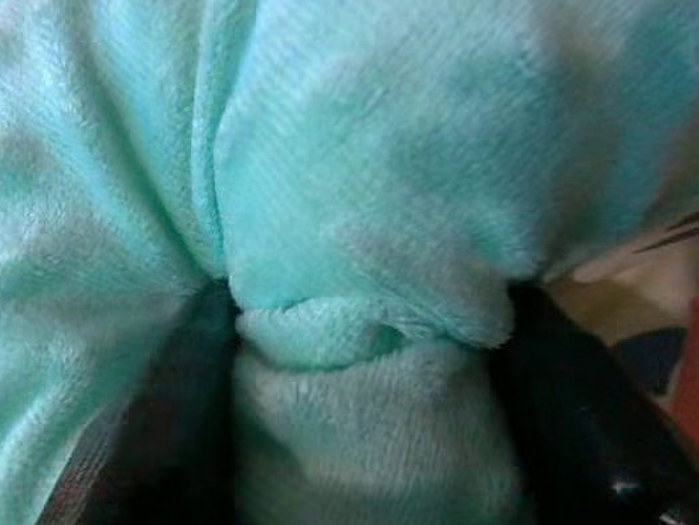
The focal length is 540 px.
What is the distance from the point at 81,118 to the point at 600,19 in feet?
0.254

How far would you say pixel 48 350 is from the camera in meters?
0.086

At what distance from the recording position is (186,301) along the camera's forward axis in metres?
0.092

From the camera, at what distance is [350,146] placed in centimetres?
6.5

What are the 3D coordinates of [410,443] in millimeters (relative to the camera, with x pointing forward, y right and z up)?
(65, 7, -22)

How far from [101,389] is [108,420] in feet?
0.057

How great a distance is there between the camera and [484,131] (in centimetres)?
6.3

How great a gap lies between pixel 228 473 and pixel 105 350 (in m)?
0.031

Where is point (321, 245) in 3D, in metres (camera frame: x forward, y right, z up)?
(0.068, -0.004, 0.002)

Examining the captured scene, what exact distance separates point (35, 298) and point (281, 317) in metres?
0.047

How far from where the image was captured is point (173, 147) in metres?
0.086

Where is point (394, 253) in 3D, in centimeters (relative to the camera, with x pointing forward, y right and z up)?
(6.4, 0.5, 0.1)

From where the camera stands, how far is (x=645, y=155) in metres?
0.074

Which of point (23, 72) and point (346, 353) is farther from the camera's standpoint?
point (23, 72)

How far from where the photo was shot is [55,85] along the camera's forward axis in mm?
88

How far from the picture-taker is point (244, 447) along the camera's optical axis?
7.1 cm

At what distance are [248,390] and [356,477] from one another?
1.9cm

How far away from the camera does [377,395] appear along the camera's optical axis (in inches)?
2.63

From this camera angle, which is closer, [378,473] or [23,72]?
[378,473]

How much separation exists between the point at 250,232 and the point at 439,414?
0.037 metres

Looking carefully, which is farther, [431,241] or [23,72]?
[23,72]
